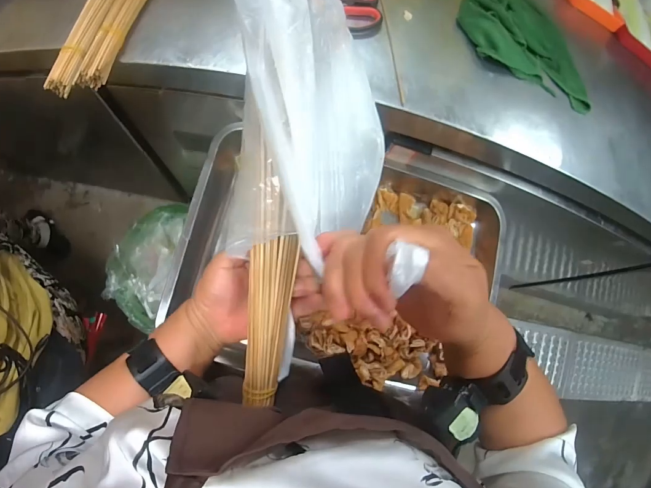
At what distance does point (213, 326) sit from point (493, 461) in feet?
0.94

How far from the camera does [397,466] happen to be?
195 mm

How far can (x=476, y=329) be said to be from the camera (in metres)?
0.22

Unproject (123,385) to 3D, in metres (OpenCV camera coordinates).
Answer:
(-0.177, 0.130, 0.288)

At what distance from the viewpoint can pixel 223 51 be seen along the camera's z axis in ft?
1.10

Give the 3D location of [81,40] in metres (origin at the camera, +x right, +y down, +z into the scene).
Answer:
(-0.235, -0.215, 0.287)

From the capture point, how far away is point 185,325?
0.32m

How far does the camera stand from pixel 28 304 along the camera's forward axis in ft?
1.65

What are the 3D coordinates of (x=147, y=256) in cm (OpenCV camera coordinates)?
(-37.1, 2.5, 73.1)

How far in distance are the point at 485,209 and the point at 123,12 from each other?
0.50 meters

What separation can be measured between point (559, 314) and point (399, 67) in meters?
1.29

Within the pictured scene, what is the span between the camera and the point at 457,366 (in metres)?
0.27

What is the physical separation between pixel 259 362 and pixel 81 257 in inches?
41.27

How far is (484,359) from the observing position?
0.24 m

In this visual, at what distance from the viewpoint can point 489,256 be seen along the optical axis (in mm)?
464

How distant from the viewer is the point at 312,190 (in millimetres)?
253

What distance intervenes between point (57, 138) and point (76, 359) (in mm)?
751
